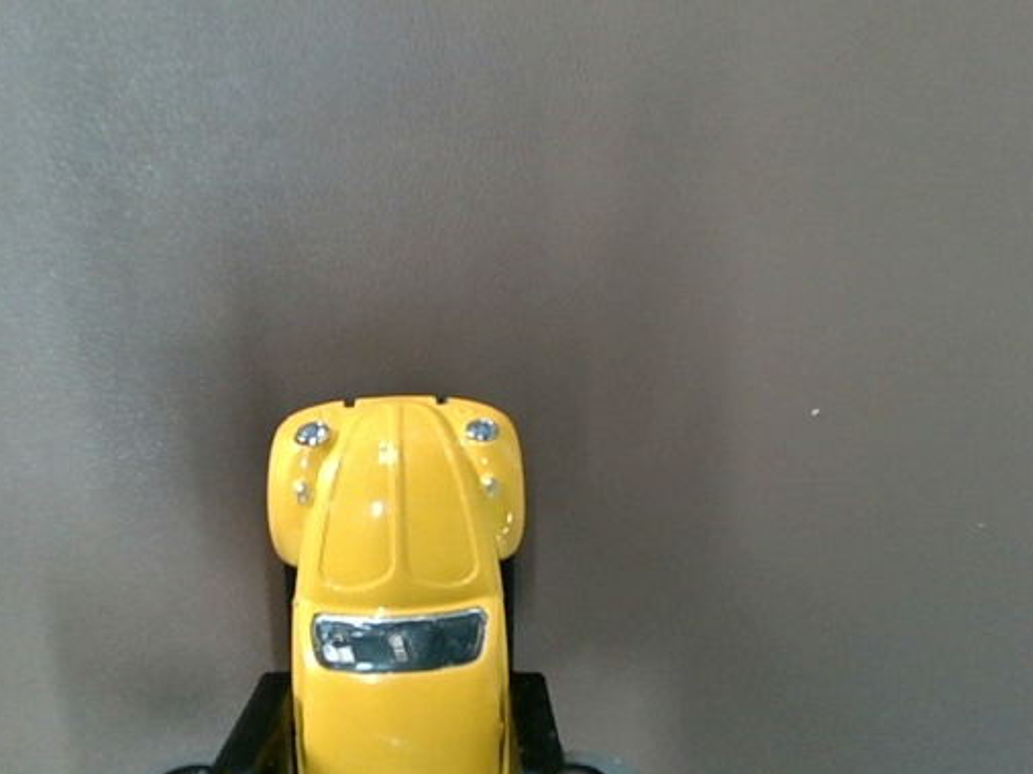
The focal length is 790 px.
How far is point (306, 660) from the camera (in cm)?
13.2
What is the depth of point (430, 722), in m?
0.131
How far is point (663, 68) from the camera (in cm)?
15.8
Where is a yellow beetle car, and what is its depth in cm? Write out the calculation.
Pixel: (396, 493)
Endpoints: (293, 650), (507, 640)
Apparent size = √((507 − 293)² + (650 − 640)²) = 214 px
Actual size ≈ 3.7 cm
Distance from the camera = focal length × actual size / apparent size = 790 × 3.7 / 214 = 13.7 cm
